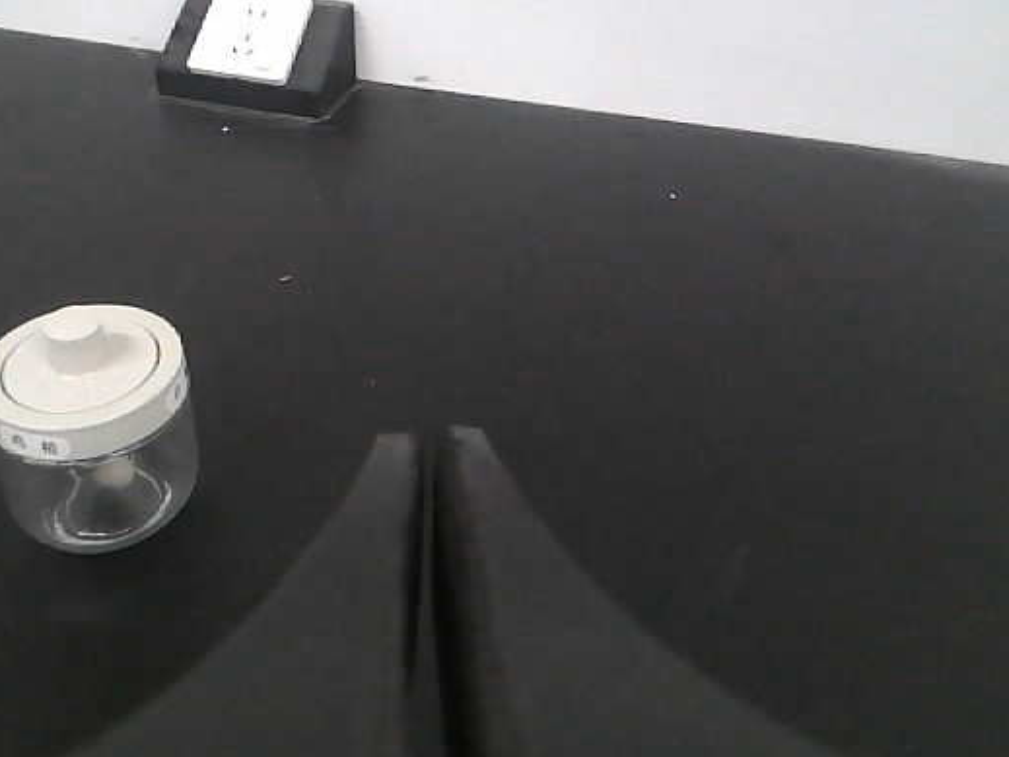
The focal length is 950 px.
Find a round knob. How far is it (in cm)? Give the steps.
Pixel: (76, 333)
Edge pixels: (74, 308), (74, 374)
Span in pixels = 374 − 308 = 66 px
Real span ≈ 2.6 cm
Depth = focal length × real span ÷ span in pixels = 950 × 2.6 ÷ 66 = 37.4 cm
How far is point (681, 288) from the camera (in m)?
0.582
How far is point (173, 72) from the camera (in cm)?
78.1
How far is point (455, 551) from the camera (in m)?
0.094
